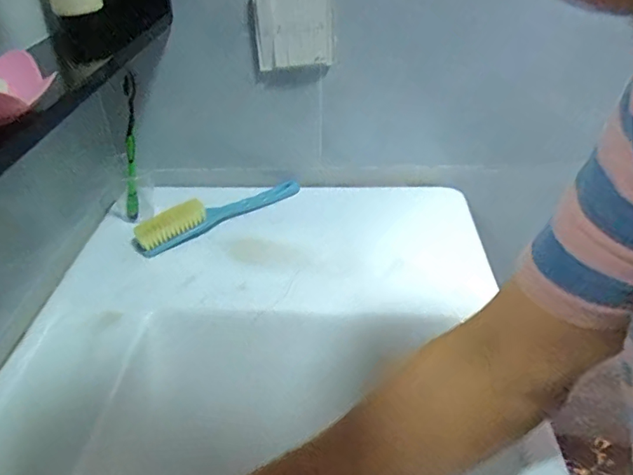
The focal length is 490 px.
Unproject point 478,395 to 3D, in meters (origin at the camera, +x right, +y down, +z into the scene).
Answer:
(0.101, 0.101, 0.327)

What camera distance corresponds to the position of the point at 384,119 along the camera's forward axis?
660mm

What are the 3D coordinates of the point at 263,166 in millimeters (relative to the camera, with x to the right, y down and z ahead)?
(-76, -98, 681)

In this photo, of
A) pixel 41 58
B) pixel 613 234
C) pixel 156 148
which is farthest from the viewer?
pixel 156 148

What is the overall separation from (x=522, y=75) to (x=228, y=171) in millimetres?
383

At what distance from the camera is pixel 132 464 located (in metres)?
0.418

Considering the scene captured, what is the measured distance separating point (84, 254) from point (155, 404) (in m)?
0.224

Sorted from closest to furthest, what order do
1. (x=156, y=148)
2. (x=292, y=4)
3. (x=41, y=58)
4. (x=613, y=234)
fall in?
1. (x=613, y=234)
2. (x=41, y=58)
3. (x=292, y=4)
4. (x=156, y=148)

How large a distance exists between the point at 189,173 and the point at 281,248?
0.174m

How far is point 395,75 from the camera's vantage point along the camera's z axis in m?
0.635

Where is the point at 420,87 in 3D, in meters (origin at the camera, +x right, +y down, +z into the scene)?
(0.126, -0.187, 0.650)

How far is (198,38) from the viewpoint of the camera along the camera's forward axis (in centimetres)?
60.4

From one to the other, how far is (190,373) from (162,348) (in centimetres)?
3.8

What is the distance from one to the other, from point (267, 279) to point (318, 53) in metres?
0.269

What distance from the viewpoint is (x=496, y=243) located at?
707mm

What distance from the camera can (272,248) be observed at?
1.923 ft

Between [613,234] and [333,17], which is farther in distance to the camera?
[333,17]

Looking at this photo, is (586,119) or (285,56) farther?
(586,119)

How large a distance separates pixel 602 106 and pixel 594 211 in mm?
455

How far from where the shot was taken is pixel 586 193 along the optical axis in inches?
10.24

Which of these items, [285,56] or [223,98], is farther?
[223,98]

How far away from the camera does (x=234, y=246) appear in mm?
592

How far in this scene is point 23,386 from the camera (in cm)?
40.7
